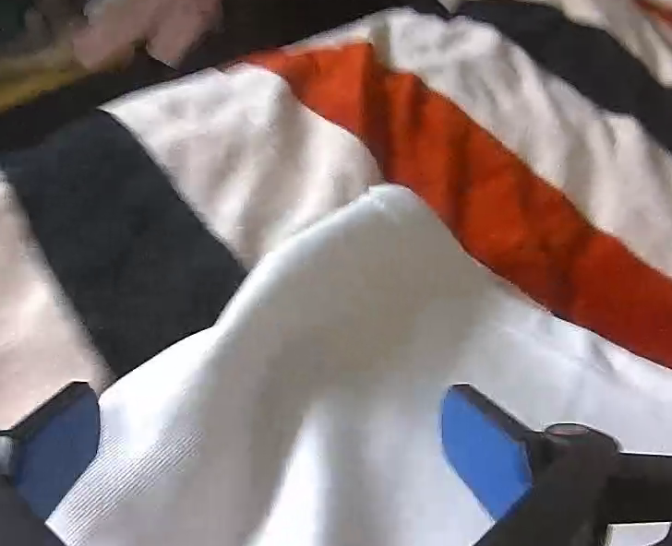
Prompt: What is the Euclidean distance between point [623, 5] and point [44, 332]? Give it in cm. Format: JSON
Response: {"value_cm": 53.9}

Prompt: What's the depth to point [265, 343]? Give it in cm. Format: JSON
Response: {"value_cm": 27.3}

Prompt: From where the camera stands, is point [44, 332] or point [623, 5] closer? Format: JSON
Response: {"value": "point [44, 332]"}

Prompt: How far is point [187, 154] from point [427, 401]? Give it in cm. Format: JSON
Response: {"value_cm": 20.6}

